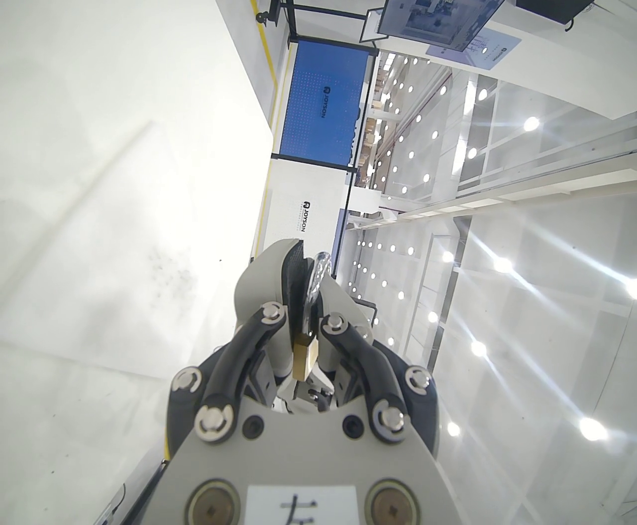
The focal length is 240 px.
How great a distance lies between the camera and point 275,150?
3.008m

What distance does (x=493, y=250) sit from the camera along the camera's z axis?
15.461 feet

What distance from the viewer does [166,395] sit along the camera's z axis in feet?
1.138

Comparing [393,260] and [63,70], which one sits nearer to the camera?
[63,70]

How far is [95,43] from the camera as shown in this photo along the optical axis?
0.448ft

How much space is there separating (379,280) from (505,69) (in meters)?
5.900

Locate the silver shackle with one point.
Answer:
(317,275)

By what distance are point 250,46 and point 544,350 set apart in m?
5.847

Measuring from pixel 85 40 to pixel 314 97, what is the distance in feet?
10.929

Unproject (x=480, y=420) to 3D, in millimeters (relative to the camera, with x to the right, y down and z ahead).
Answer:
(3462, 3198, 4566)

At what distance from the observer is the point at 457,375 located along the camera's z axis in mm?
5150

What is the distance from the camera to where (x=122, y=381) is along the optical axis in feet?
0.797

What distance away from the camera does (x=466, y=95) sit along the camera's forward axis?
4.779 m

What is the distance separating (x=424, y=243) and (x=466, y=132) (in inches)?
104.67

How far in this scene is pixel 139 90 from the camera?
183 millimetres

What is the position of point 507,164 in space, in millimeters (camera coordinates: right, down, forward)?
(3596, -1782, 4117)

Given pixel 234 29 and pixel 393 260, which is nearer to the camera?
pixel 234 29

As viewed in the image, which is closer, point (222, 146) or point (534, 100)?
point (222, 146)
